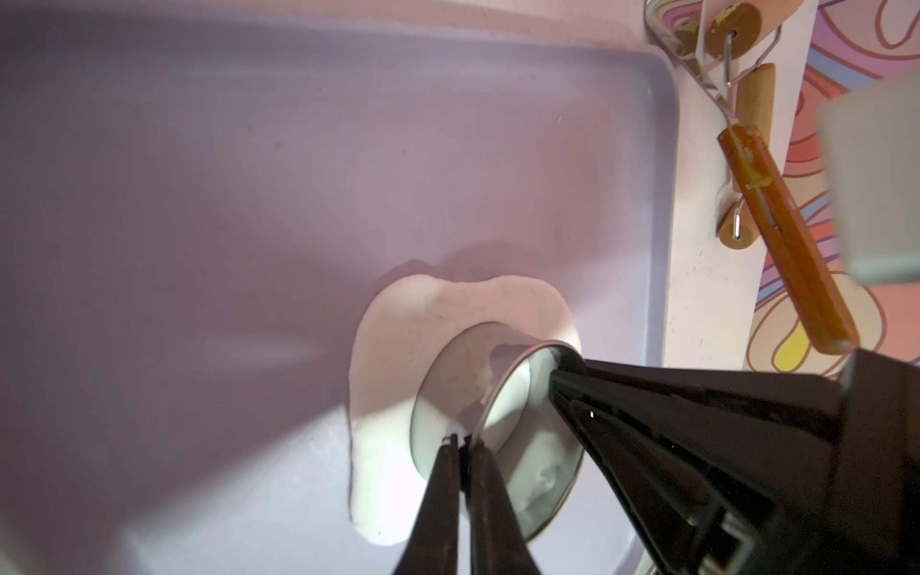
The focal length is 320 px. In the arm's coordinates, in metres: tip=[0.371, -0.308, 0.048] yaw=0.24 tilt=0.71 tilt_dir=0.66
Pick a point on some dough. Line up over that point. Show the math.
Dough: pixel (398, 339)
Spot straight below the gripper: (406, 411)
Gap right in the image: about -0.003 m
Gap up in the image: about 0.027 m
Image right, in the arm's axes = (cos(yaw), sin(yaw)) = (cos(0.24), sin(0.24)) = (0.971, 0.238)
Image up, in the arm's axes = (-sin(yaw), cos(yaw)) = (-0.238, 0.971)
Move = gap right * image right + gap up * image up = -0.003 * (0.971, 0.238) + 0.027 * (-0.238, 0.971) = (-0.009, 0.026) m
Goal = tip + move = (0.371, -0.308) + (-0.009, 0.026) = (0.362, -0.282) m
Distance to move = sqrt((-0.009)^2 + 0.026^2) = 0.028 m
Already lined up (within 0.02 m)? 0.028 >= 0.02, so no
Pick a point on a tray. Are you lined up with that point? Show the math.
Tray: pixel (199, 200)
Spot straight below the gripper: (406, 411)
Gap right in the image: about -0.052 m
Gap up in the image: about 0.071 m
Image right, in the arm's axes = (cos(yaw), sin(yaw)) = (cos(0.24), sin(0.24)) = (0.971, 0.238)
Image up, in the arm's axes = (-sin(yaw), cos(yaw)) = (-0.238, 0.971)
Move = gap right * image right + gap up * image up = -0.052 * (0.971, 0.238) + 0.071 * (-0.238, 0.971) = (-0.067, 0.057) m
Goal = tip + move = (0.371, -0.308) + (-0.067, 0.057) = (0.304, -0.251) m
Distance to move = sqrt((-0.067)^2 + 0.057^2) = 0.088 m
Lined up (within 0.02 m)? 0.088 >= 0.02, so no
